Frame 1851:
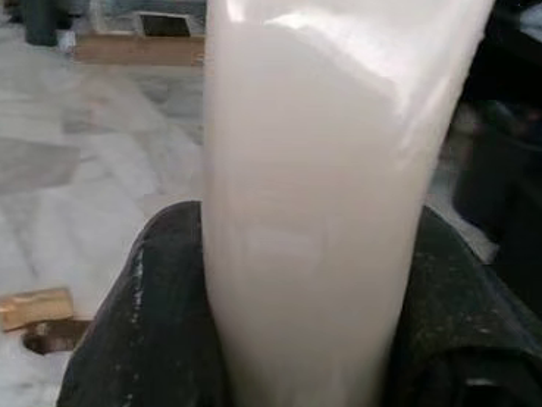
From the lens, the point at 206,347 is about 0.057 m away.
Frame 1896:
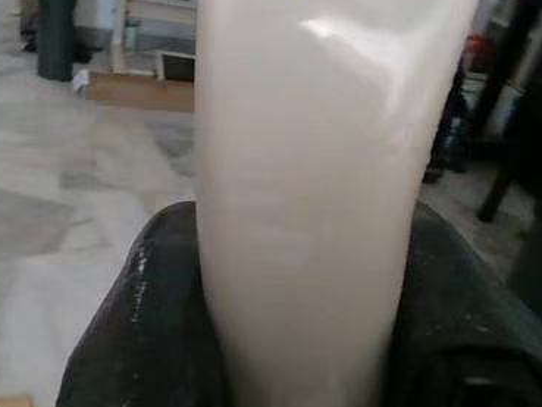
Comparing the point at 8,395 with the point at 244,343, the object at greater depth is the point at 8,395.
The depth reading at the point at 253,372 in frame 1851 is 0.064 m.
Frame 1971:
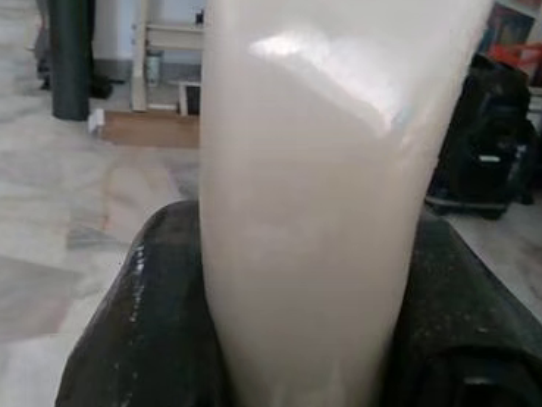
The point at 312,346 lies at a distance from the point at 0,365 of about 1.089 m.
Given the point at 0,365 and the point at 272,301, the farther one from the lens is the point at 0,365.
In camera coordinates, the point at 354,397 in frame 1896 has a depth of 0.068 m.
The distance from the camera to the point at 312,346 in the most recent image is 0.061 m.
